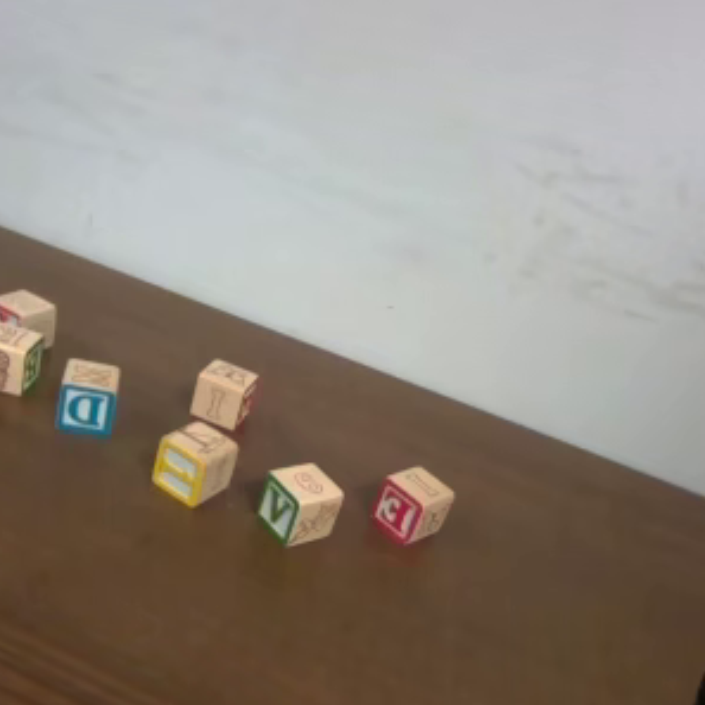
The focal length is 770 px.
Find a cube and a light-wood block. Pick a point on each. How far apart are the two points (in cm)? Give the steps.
Cube: pixel (302, 494), depth: about 39.4 cm
Light-wood block: pixel (411, 506), depth: about 42.4 cm
Offset in the image plane: about 6.0 cm
Depth offset = 42.4 - 39.4 = 3.0 cm
Distance = sqrt(offset in the image plane^2 + depth offset^2) = sqrt(6.0^2 + 3.0^2) = 6.7 cm
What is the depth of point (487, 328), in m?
0.609
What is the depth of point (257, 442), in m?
0.484
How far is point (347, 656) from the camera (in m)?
0.349
